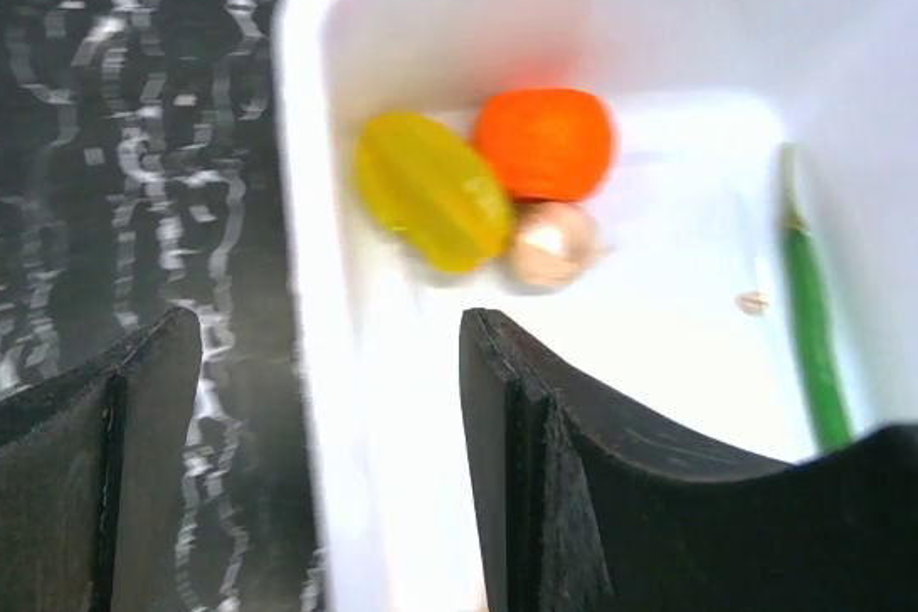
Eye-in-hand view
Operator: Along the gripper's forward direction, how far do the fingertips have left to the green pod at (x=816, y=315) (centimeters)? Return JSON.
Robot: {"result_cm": 13.1}
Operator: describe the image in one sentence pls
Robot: A dark two-jawed gripper hovers over a white bin holding what look like fruit and vegetables, with a dark, pale-patterned surface to the left.
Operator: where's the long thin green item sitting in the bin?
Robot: against the right-hand wall
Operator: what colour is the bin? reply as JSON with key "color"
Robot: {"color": "white"}
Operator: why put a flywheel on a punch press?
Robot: It stores energy between strokes and releases it during the punch, so a smaller motor can do the job.
